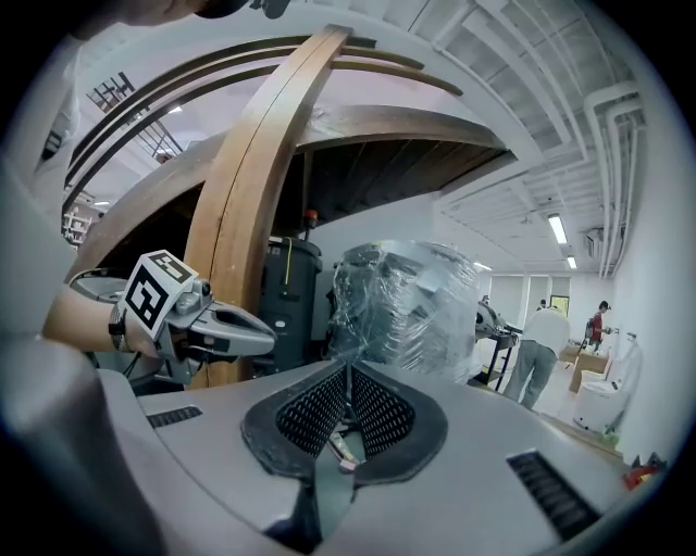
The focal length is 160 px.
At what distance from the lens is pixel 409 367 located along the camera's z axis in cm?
54.7

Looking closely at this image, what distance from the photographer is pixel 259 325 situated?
0.20m

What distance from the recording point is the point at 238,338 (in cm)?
15.9

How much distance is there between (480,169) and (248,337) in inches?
105.28

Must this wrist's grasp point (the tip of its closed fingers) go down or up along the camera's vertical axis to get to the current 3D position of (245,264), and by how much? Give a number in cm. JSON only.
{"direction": "up", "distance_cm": 8.5}

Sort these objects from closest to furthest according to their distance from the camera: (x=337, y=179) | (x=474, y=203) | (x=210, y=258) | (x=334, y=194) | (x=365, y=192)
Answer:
(x=210, y=258) → (x=337, y=179) → (x=334, y=194) → (x=365, y=192) → (x=474, y=203)

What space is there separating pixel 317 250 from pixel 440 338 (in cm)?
83.2

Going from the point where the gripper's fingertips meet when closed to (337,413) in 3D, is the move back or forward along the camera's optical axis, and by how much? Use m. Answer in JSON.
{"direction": "back", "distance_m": 0.019}

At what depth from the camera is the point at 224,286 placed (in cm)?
29.0

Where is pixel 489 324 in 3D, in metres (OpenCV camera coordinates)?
(1.748, 0.558, 1.651)

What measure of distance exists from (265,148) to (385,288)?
56.4 cm

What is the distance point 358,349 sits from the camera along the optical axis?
66.0 centimetres

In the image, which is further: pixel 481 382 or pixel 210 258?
pixel 481 382

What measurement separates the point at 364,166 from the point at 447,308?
2.987 ft

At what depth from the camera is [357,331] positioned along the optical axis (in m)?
0.66

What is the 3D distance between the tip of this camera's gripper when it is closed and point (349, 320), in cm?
62.8

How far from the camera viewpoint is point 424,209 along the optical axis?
88.53 inches

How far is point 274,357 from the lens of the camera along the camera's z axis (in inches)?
33.93

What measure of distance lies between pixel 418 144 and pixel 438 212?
105.82 inches

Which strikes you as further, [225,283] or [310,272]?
[310,272]

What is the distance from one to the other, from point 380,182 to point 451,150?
2.063 ft

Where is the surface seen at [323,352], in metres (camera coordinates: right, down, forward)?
(-0.264, 0.716, 1.521)

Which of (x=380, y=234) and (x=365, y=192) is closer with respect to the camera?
(x=365, y=192)

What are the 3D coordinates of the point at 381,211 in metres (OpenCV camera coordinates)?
(0.390, -0.872, 1.969)

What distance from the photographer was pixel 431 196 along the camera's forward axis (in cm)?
230.0

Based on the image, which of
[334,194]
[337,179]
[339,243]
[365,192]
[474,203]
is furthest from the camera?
[474,203]

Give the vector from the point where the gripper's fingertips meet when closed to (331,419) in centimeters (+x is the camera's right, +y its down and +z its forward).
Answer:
(-0.5, 3.3, -2.5)
